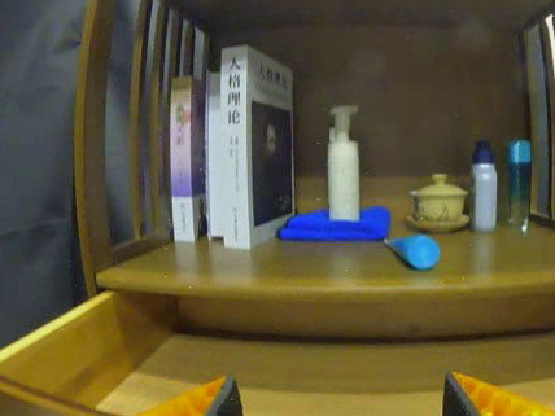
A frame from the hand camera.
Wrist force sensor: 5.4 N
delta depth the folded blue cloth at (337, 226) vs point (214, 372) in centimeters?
13.8 centimetres
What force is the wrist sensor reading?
The wrist force sensor reads 5.4 N.
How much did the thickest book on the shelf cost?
I can't tell what the book cost from a photo.
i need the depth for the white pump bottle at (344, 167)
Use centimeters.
56.2 centimetres
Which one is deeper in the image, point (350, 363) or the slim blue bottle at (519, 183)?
The slim blue bottle at (519, 183)
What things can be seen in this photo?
There are some books, a pump bottle, a blue cloth, a lidded cup on a saucer, a blue cone-shaped object, two other bottles, a wooden shelf and an open drawer.
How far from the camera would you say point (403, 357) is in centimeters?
38.8 centimetres
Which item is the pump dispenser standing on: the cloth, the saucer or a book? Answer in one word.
Cloth
